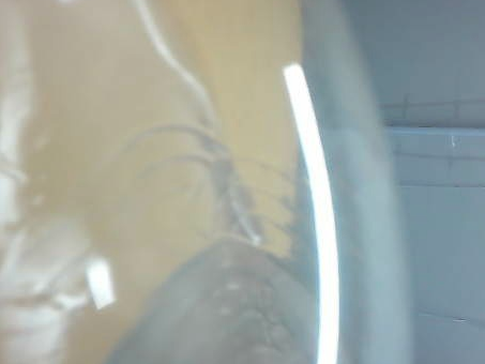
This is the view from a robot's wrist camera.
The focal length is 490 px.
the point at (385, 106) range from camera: 1.68m
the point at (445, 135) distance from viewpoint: 1.61m
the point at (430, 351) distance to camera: 1.62m
